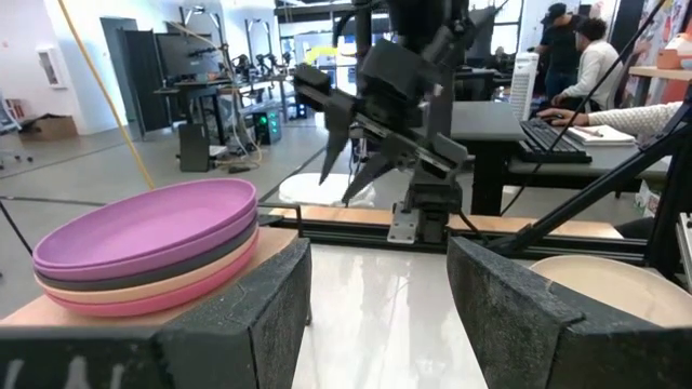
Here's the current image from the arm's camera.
> Want the black plate @ (186,266) farther from the image centre? Push it from which side, right or left?
right
> For the pink plate @ (147,306) to come early in a sideways sweep across the picture, which side should the sweep start on, left or right?
left
